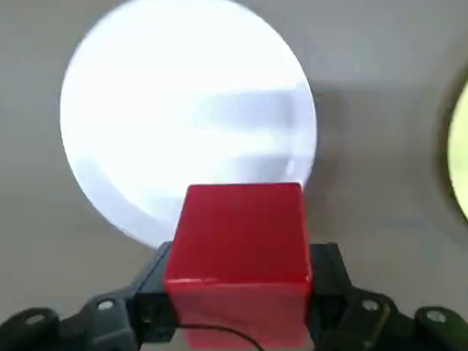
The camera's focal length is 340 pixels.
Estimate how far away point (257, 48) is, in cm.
22.7
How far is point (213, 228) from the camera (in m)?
0.122
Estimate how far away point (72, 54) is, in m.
0.248
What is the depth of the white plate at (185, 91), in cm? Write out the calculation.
Actual size ≈ 18.2 cm
Edge pixels: (67, 156), (296, 58)
Apparent size = √((296 − 67)² + (156 − 58)²) = 249 px
Distance = focal length × actual size ÷ apparent size = 340 × 18.2 ÷ 249 = 24.9 cm
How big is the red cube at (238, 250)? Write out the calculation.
Actual size ≈ 5.4 cm
Edge pixels: (238, 184), (238, 330)
Apparent size = 330 − 184 = 146 px
